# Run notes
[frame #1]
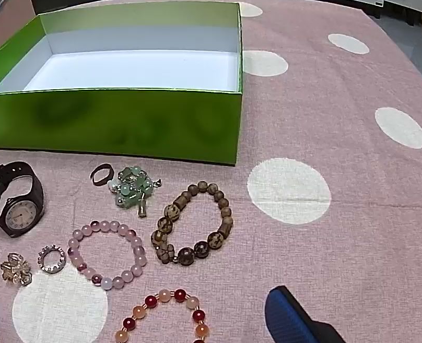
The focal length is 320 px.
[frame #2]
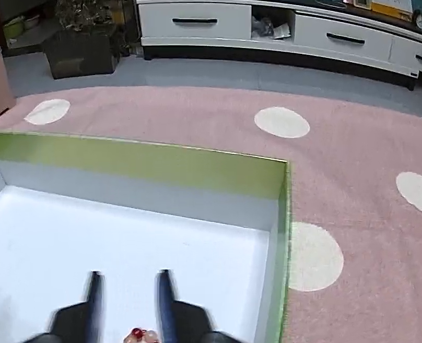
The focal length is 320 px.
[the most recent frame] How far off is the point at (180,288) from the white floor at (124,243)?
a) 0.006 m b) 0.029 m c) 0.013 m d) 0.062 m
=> d
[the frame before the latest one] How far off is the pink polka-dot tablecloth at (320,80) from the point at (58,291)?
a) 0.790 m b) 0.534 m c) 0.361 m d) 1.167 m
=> c
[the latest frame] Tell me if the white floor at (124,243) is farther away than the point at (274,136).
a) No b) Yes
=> a
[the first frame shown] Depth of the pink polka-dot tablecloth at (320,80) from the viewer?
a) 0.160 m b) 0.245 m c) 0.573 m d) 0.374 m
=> d
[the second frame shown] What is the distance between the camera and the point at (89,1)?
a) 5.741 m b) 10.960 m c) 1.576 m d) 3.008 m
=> c
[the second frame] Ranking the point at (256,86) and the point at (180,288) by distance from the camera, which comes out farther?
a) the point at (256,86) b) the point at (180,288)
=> a
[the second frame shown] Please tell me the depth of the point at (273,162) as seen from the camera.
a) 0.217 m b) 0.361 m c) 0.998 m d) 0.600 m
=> a
